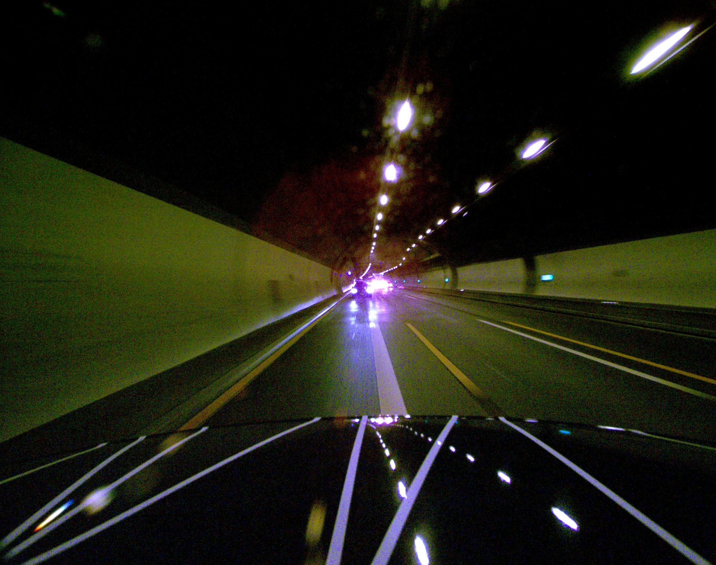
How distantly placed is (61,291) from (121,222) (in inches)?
49.5

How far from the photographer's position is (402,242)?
41.3 meters

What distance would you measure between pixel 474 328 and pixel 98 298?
9157 millimetres

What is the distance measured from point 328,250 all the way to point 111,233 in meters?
18.3

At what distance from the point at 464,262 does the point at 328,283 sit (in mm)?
17592

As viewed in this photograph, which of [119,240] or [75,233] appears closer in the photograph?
[75,233]

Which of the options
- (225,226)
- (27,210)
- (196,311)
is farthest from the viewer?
(225,226)

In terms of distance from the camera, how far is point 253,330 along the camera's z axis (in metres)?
8.32

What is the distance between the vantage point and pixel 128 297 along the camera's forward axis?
14.3ft

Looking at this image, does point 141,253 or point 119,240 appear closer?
point 119,240

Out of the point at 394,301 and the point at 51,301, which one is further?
the point at 394,301

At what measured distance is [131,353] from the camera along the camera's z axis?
13.7ft

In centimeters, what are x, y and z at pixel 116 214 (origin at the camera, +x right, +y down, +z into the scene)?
(-357, -101, 407)

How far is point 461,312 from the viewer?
42.7 feet

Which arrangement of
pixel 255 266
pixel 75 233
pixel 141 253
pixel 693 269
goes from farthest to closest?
pixel 693 269
pixel 255 266
pixel 141 253
pixel 75 233

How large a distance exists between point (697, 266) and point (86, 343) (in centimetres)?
1816

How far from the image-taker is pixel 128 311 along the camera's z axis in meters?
4.33

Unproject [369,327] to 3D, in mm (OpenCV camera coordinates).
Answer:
(432, 1608, 9446)

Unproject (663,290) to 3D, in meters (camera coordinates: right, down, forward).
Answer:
(13.36, 0.34, 11.23)

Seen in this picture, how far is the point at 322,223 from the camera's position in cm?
1536

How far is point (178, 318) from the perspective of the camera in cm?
538

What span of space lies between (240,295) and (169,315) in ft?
9.58

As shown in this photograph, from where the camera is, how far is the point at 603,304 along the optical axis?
13.8 m
